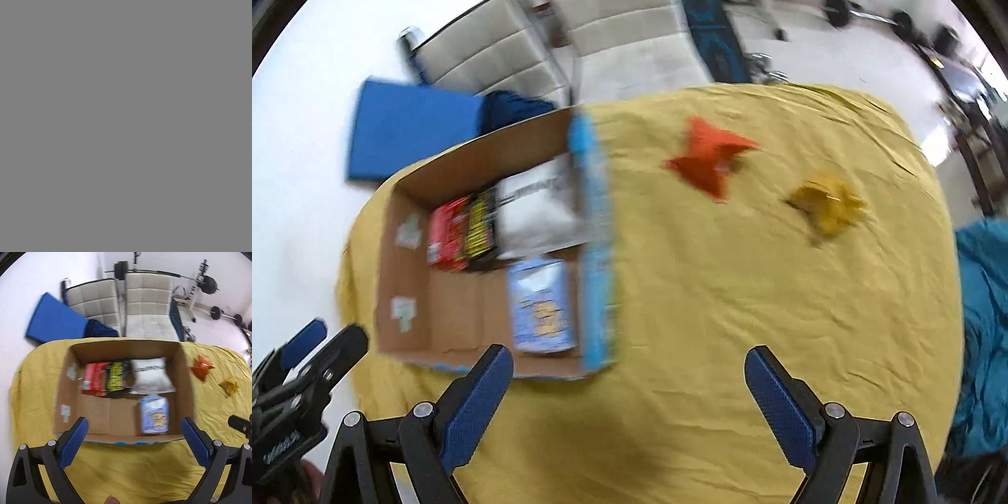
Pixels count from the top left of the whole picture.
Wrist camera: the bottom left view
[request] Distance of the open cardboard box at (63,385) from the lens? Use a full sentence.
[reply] The distance between the lens and the open cardboard box at (63,385) is 300mm.
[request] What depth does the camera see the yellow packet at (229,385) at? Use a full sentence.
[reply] The yellow packet at (229,385) appears at a camera distance of 333mm.
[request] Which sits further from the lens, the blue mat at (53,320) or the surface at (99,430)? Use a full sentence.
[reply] Of the surface at (99,430) and the blue mat at (53,320), the more remote from the camera is the blue mat at (53,320).
